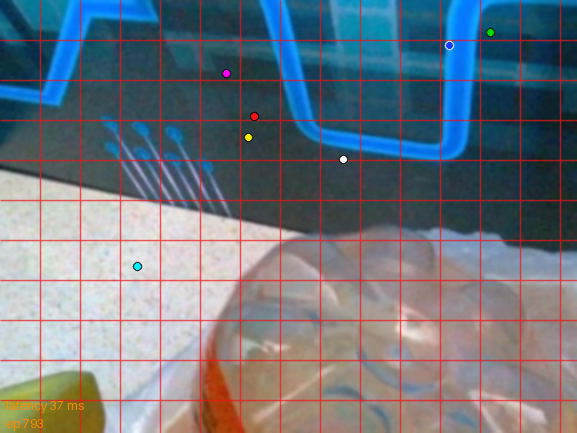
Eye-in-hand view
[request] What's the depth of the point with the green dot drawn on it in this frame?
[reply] 27.5 centimetres
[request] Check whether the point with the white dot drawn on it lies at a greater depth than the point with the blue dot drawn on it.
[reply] Yes
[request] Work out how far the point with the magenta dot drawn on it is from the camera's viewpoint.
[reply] 38.8 centimetres
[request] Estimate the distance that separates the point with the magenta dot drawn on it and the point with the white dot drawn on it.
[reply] 11.3 centimetres
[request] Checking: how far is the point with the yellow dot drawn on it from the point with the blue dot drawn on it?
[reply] 19.9 centimetres
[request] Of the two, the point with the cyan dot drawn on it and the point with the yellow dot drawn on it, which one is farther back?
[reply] The point with the cyan dot drawn on it
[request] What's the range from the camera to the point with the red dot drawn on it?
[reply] 41.6 centimetres
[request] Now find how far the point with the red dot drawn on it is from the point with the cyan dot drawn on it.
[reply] 23.4 centimetres
